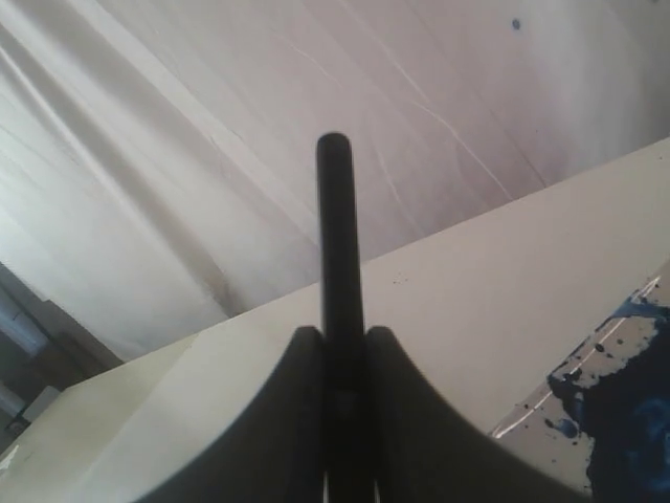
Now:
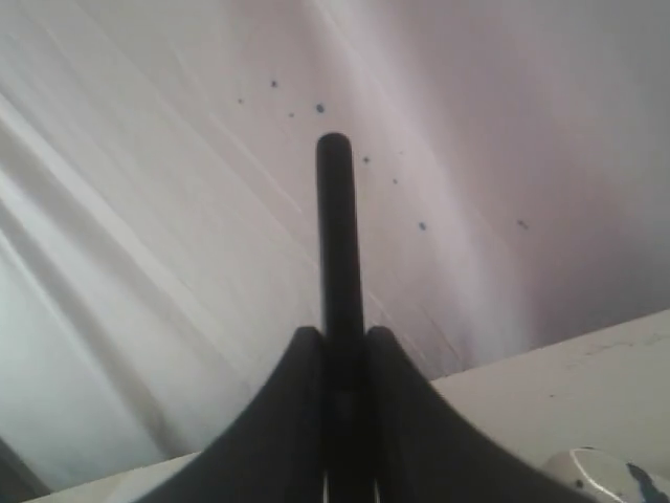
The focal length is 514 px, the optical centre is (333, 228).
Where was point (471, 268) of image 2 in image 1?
[575, 69]
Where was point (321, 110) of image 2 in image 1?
out of view
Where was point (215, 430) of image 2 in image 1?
[280, 291]
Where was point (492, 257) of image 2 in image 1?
[604, 50]
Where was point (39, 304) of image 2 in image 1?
[92, 179]
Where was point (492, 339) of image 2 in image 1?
[593, 155]
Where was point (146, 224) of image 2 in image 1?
[192, 71]
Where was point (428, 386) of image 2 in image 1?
on the gripper
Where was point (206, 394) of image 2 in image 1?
[269, 255]
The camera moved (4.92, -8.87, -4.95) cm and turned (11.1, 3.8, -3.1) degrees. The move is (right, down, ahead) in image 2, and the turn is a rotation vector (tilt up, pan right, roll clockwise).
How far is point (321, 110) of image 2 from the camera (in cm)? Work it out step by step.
Match in image 1: out of view, so can't triangulate
Depth by eye ≈ 59.5 cm
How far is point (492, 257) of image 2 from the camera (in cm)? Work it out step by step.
Match in image 1: (604, 50)
Lens distortion: small
Corrected for the turn = (604, 50) rotated by (-11.1, -3.8, 3.1) degrees = (557, 172)
Disparity in y = 172 - 257 = -85 px
Pixels from centre = 172 - 228 = -56 px
Depth = (focal length · move down - pixels from centre · move ahead) / disparity = (514 · (-8.87) - (-56) · (-4.95)) / (-85) = (-4559.18 - 277.2) / (-85) = -4836.38 / (-85) = 56.9 cm
